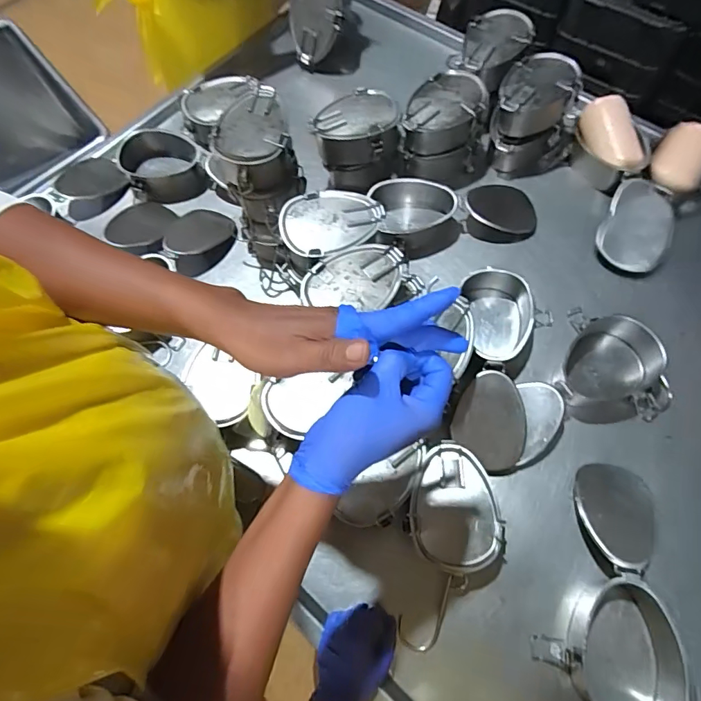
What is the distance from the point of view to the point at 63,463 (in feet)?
0.786

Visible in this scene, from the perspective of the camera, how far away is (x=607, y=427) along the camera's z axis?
73.8 cm

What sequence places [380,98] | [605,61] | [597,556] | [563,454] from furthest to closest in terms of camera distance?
[605,61] → [380,98] → [563,454] → [597,556]

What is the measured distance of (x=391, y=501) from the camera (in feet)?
2.097

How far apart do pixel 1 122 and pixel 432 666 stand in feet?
6.775

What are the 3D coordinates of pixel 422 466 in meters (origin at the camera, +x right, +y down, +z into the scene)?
(0.103, 0.165, 0.667)

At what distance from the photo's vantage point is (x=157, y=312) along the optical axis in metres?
0.385

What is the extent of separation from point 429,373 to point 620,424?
1.632 feet

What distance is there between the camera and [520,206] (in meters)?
0.870

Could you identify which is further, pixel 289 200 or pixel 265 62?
pixel 265 62

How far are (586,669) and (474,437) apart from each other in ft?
1.049

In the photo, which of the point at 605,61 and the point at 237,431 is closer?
the point at 237,431

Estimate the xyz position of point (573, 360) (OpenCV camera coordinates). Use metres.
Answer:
(0.373, 0.017, 0.784)

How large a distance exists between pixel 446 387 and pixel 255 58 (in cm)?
108.8

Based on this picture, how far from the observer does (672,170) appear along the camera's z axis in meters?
0.828

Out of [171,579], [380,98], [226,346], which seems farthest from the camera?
[380,98]

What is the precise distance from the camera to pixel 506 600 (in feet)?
2.119

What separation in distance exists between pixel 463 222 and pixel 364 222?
0.723 ft

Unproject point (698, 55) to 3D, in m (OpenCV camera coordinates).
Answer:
(0.965, -0.819, 1.301)

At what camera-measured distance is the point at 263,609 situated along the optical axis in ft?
1.098

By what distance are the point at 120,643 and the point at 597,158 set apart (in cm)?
99.8

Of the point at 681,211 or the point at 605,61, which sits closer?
the point at 681,211

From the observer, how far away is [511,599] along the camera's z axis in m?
0.646
